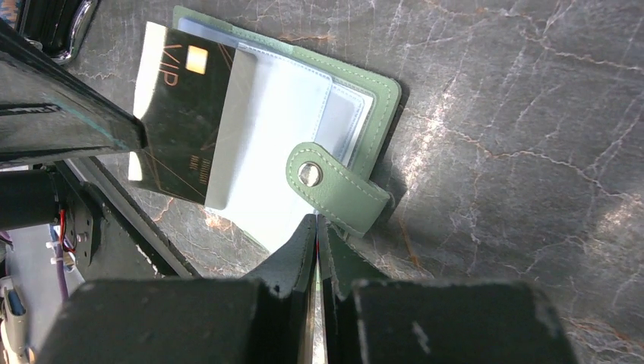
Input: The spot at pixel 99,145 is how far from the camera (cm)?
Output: Roughly 15.8cm
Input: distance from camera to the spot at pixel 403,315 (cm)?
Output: Roughly 3.1cm
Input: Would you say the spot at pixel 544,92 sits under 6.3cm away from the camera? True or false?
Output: False
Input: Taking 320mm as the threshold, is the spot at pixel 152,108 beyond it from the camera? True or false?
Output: False
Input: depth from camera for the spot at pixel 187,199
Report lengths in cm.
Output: Roughly 17.9cm
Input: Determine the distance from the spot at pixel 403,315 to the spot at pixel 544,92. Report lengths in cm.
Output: Roughly 10.0cm
